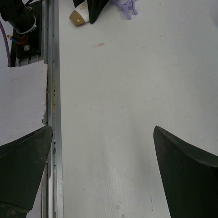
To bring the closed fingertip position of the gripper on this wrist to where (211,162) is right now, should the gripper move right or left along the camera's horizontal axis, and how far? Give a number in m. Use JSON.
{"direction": "right", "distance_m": 0.050}

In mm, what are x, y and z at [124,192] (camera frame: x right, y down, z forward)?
(26, 141, 296)

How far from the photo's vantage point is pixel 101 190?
0.308 m

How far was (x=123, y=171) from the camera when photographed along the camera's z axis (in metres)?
0.309

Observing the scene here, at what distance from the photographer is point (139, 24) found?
0.414 metres

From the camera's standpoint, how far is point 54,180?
33.8 cm

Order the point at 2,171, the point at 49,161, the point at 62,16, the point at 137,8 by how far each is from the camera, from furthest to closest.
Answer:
the point at 62,16
the point at 137,8
the point at 49,161
the point at 2,171

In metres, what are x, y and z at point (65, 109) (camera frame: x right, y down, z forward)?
(-0.094, 0.002, 0.386)

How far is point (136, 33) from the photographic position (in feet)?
1.333

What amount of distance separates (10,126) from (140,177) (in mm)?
312

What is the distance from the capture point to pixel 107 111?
358 mm

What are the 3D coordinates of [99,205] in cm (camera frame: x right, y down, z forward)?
(-1.6, 16.4, 30.0)

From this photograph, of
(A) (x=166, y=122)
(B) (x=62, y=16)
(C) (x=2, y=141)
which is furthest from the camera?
(B) (x=62, y=16)

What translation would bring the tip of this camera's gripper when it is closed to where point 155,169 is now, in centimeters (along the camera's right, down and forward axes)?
(8.4, 8.2, 14.7)

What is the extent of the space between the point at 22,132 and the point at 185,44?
395mm

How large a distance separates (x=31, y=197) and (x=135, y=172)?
0.220 metres

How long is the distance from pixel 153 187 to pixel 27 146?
0.796 feet

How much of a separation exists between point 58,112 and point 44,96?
5.8 cm

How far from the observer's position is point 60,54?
0.447 metres

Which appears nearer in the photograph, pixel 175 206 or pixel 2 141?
pixel 175 206

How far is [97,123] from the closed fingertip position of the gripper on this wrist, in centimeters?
20.6

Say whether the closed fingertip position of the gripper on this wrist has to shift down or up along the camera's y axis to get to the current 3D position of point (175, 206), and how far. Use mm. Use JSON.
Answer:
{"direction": "down", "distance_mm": 39}

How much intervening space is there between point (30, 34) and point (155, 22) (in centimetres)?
33.6

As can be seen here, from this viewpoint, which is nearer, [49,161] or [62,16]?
[49,161]

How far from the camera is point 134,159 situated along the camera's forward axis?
1.021 ft

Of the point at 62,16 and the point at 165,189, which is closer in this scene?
the point at 165,189

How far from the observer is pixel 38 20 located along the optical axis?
50.8 cm
